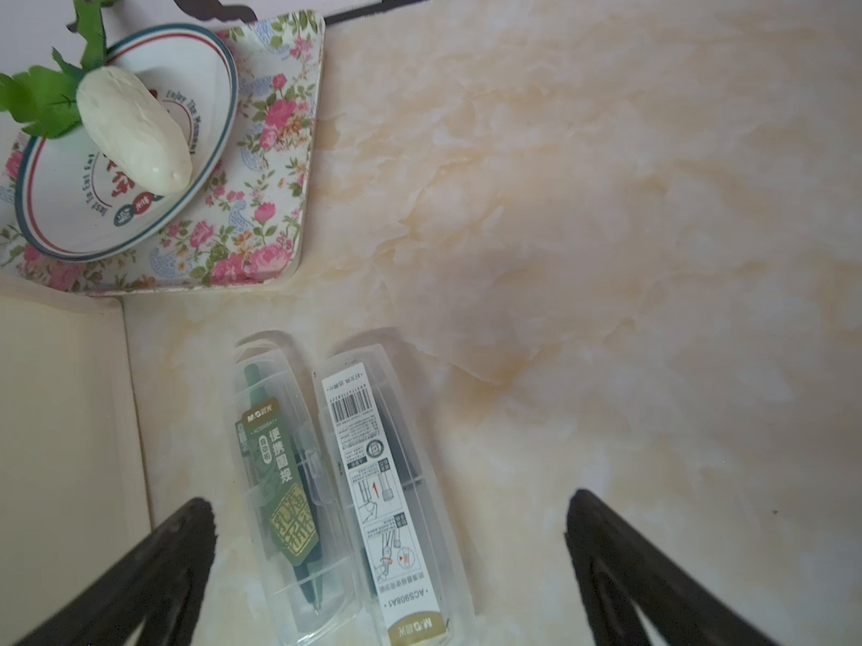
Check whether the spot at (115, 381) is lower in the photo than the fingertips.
no
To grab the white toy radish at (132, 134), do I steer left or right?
left
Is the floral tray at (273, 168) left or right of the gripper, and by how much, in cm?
8.7 centimetres to the left
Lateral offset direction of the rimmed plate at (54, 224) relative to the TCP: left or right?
left
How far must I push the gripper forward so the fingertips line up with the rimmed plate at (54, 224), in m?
0.214 metres
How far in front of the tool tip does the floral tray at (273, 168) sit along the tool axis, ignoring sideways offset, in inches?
8.4 inches
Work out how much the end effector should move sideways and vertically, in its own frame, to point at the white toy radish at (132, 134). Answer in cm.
17.4 centimetres to the left / 7.8 centimetres up
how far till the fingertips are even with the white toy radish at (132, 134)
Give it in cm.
19.9 centimetres
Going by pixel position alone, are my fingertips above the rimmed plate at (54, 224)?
no
